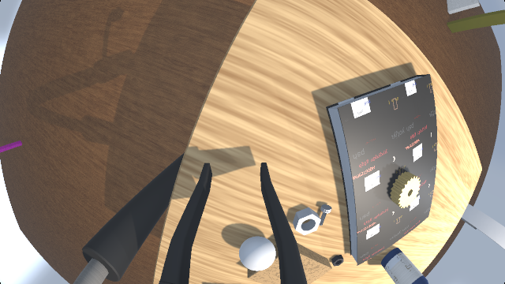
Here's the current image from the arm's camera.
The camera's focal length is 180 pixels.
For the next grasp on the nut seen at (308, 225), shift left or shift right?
Right

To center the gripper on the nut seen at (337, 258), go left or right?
Right

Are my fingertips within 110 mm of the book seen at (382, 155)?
No

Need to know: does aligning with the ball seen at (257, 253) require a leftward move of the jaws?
No

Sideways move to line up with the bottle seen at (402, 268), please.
Right 0.258 m

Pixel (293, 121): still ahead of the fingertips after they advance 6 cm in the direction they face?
No

